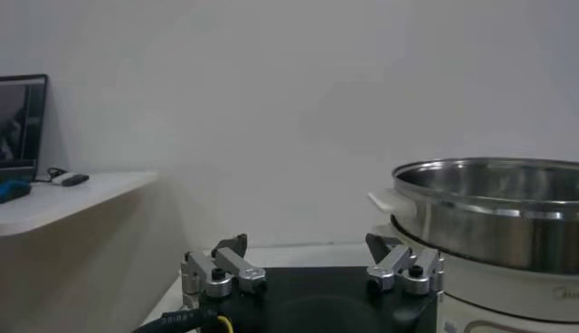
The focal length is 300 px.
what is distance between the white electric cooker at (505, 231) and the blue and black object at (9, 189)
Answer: Approximately 27.8 inches.
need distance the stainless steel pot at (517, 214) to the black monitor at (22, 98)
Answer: About 38.5 inches, straight-line.
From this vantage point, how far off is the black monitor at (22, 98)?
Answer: Roughly 27.5 inches.
